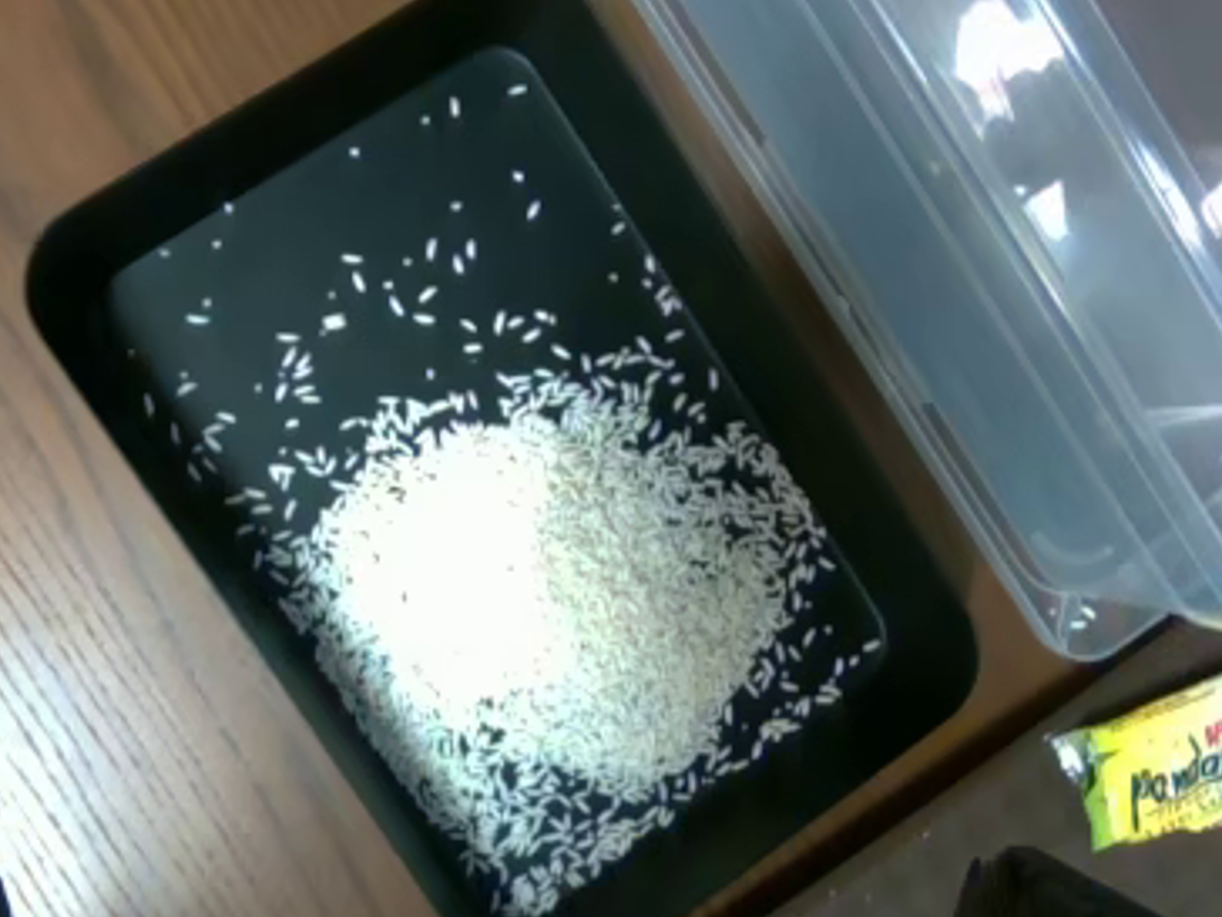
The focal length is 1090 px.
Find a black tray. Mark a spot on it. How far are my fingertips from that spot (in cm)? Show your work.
Where the fingertips would meet: at (471, 912), depth ≈ 9.5 cm
Black tray: at (498, 31), depth ≈ 35.0 cm
Ahead = object depth − fingertip depth = 35.0 − 9.5 = 25.5 cm
Right of the fingertips ≈ 0.6 cm
Down from the fingertips ≈ -19.3 cm
Distance = √(ahead² + right² + down²) = √(25.5² + 0.6² + (-19.3)²) = 32.0 cm
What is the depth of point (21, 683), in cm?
33.4
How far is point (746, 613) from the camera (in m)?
0.366
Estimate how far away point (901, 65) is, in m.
0.276
